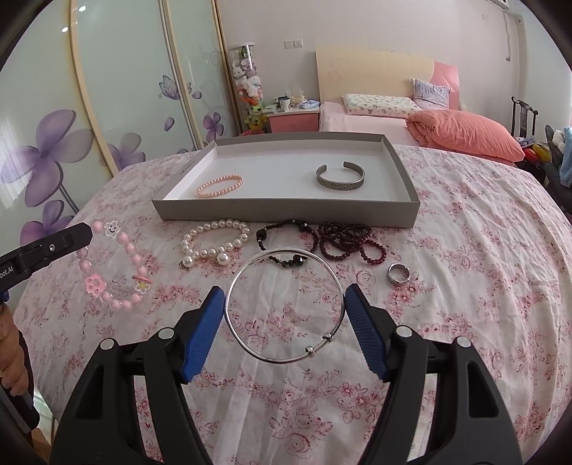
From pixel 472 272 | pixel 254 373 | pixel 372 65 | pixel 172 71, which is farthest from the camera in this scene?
pixel 372 65

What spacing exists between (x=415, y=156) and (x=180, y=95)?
151.8 cm

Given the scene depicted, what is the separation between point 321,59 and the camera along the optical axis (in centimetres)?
152.4

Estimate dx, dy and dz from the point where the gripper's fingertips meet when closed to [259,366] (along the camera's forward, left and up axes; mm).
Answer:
(4, 19, -57)

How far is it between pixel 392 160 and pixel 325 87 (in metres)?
1.89

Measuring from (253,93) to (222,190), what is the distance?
1.90m

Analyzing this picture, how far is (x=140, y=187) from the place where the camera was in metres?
0.38

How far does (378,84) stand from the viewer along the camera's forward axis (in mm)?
1569

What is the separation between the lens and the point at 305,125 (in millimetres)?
1754

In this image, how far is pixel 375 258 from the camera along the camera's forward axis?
0.619 feet

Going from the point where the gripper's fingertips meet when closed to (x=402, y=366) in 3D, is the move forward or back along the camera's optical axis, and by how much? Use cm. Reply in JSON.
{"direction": "back", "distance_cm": 7.4}

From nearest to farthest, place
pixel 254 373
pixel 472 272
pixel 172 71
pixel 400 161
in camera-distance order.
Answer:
pixel 254 373 → pixel 472 272 → pixel 400 161 → pixel 172 71

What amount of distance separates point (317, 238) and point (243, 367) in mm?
135

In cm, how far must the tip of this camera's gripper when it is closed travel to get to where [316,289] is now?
5.3

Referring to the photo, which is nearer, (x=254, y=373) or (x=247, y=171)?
(x=254, y=373)

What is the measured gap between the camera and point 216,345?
14.7 centimetres

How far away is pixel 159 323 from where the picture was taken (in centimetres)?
16.3

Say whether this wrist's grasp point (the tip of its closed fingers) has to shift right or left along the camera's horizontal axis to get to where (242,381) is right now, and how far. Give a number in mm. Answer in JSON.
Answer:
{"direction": "left", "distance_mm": 30}

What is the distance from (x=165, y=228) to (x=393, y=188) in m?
0.30

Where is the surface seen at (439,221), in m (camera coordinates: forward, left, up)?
(0.210, -0.178, 0.013)

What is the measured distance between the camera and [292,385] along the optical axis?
4.76 inches

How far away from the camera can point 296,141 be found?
36.8 centimetres

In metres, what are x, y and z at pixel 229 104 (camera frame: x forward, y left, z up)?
(1.880, 0.552, 1.270)

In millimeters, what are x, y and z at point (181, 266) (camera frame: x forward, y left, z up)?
(208, 107, -35)

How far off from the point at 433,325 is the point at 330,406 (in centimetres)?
9.7

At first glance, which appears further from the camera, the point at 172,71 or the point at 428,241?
the point at 172,71

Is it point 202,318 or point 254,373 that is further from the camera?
point 254,373
